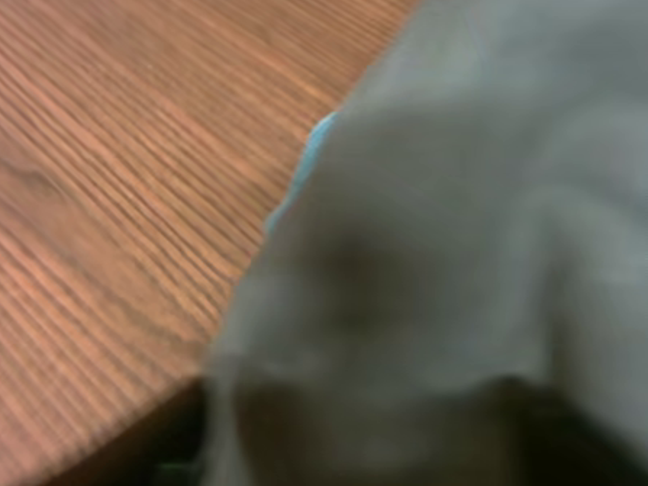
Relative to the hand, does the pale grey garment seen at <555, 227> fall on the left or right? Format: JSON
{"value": "right"}

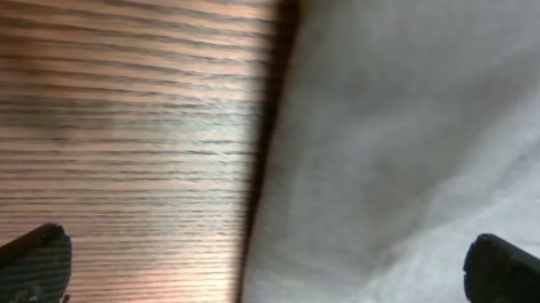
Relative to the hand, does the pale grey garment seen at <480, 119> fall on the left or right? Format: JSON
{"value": "right"}

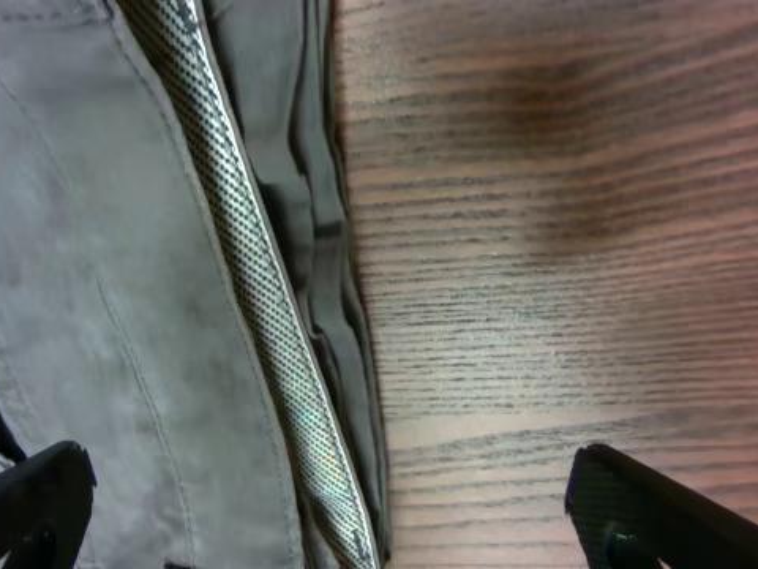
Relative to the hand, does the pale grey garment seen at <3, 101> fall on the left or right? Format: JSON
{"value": "left"}

